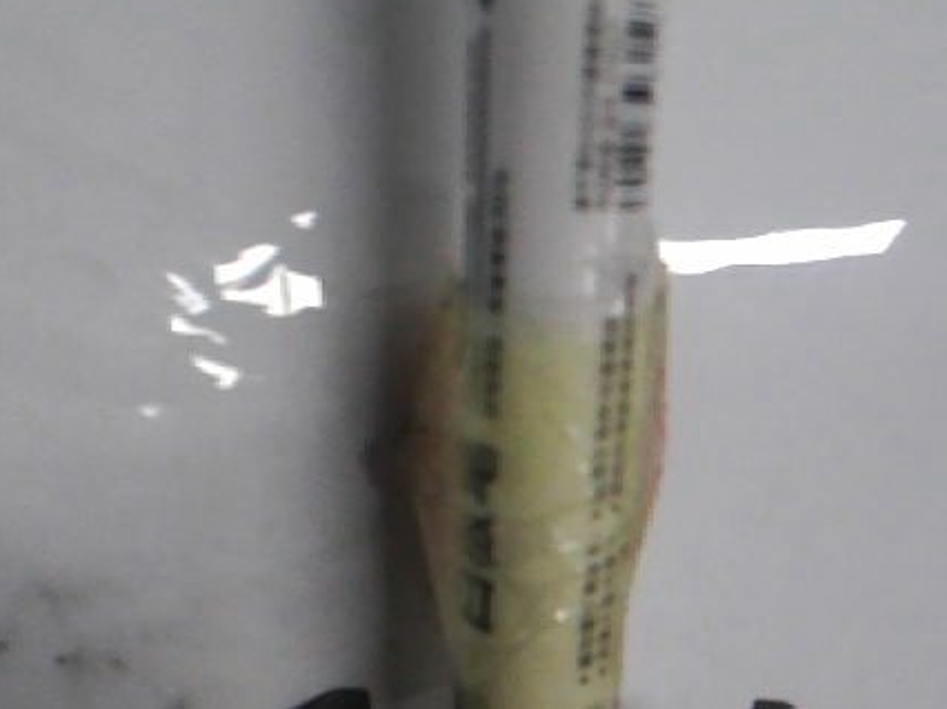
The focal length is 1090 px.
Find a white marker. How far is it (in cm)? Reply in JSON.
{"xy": [541, 403], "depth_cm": 9.2}
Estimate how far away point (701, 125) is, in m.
0.121
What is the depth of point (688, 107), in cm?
11.9
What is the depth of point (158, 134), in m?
0.095
